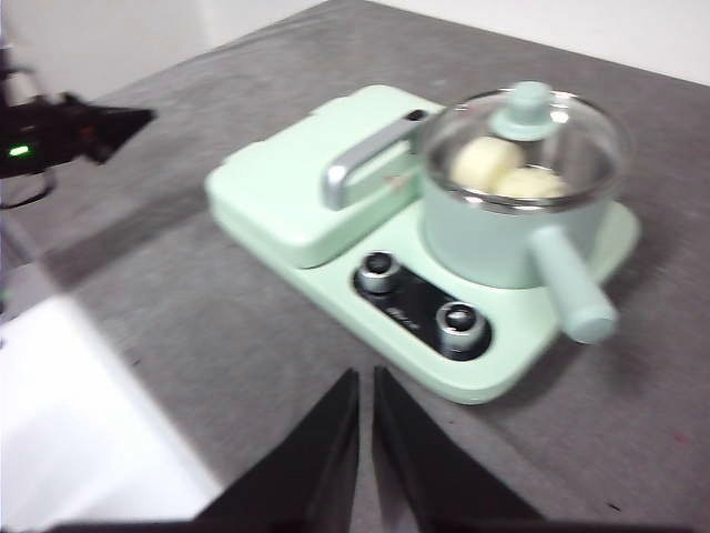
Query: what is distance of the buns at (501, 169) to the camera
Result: Depth: 16.1 in.
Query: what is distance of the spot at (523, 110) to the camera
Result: Depth: 14.4 in.
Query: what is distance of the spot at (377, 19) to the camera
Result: Depth: 37.9 in.
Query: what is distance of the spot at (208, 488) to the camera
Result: Depth: 14.7 in.
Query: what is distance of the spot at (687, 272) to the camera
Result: Depth: 18.6 in.
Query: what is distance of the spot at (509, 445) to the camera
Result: Depth: 14.7 in.
